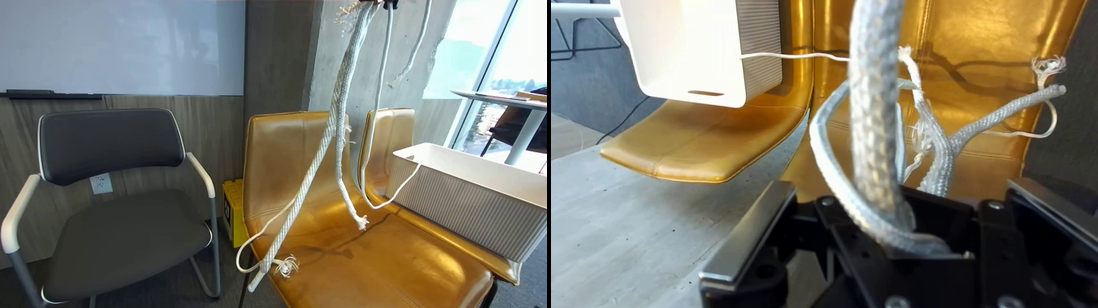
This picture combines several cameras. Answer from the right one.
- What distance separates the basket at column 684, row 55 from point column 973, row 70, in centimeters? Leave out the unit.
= 66.2
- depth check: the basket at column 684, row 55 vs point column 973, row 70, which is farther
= basket at column 684, row 55
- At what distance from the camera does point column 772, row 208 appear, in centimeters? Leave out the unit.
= 12.2
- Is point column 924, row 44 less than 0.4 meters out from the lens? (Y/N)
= N
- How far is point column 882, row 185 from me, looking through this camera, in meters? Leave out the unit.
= 0.121
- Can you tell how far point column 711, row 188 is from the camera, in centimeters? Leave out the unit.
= 83.0
